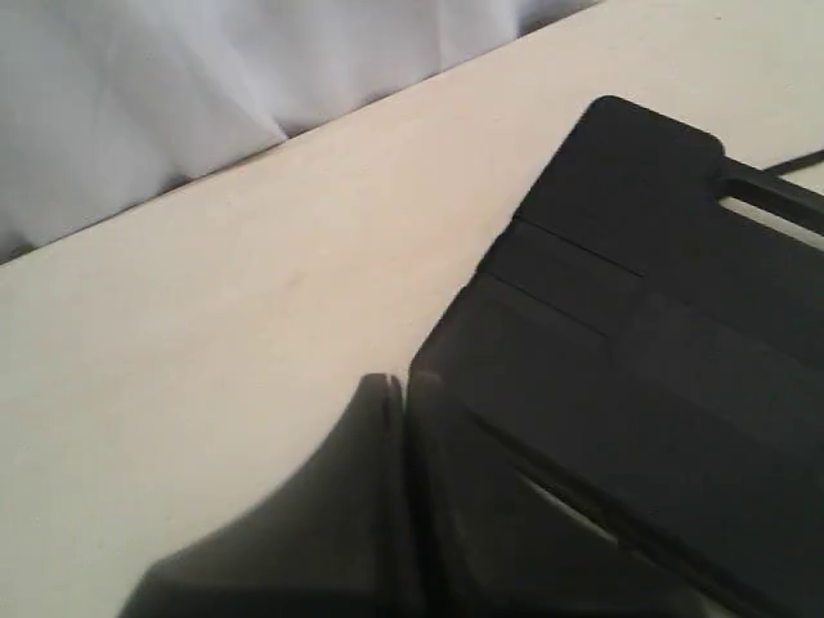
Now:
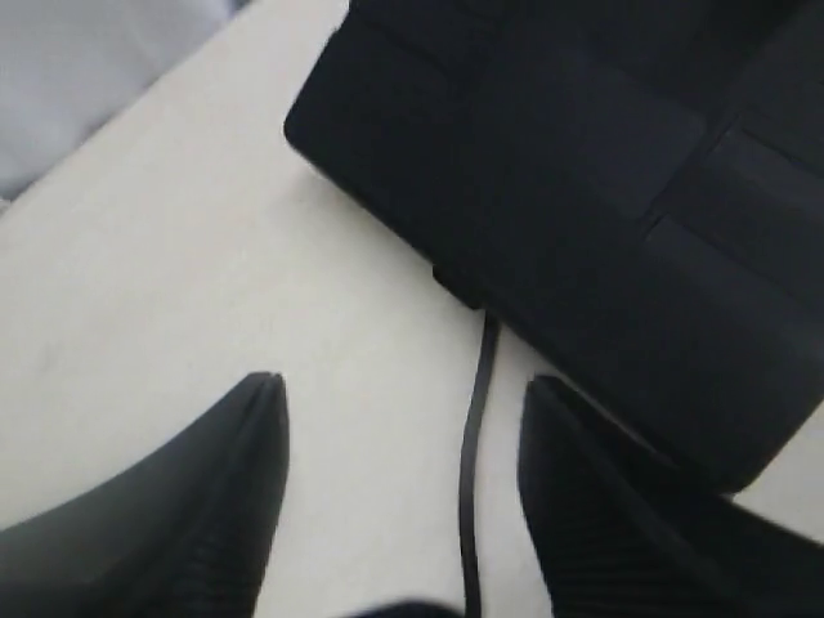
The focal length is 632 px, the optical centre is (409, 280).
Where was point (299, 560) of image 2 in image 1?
hidden
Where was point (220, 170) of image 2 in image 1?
[473, 171]
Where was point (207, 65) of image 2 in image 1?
[484, 73]
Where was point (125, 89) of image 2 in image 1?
[406, 72]
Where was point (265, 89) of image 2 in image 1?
[530, 111]
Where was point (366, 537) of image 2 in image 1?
hidden
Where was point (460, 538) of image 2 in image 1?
hidden
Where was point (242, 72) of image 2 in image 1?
[513, 89]
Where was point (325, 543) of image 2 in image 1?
hidden
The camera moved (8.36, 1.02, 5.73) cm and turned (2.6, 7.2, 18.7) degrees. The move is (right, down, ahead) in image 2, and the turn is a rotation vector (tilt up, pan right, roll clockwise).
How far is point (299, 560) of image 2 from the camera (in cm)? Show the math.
Match in image 1: hidden, so can't triangulate
Estimated depth ≈ 29.9 cm
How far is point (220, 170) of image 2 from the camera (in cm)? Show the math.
Match in image 1: (473, 171)
Lens distortion: small
Corrected for the turn = (473, 171) rotated by (-2.6, -7.2, -18.7) degrees = (361, 198)
Shift in x = 361 − 220 = 141 px
Pixels from centre = 361 − 409 = -48 px
Depth = (focal length × move right − pixels from centre × move ahead) ÷ shift = (632 × 8.36 − (-48) × 5.73) ÷ 141 = (5283.52 − (-275.04)) ÷ 141 = 5558.56 ÷ 141 = 39.4 cm
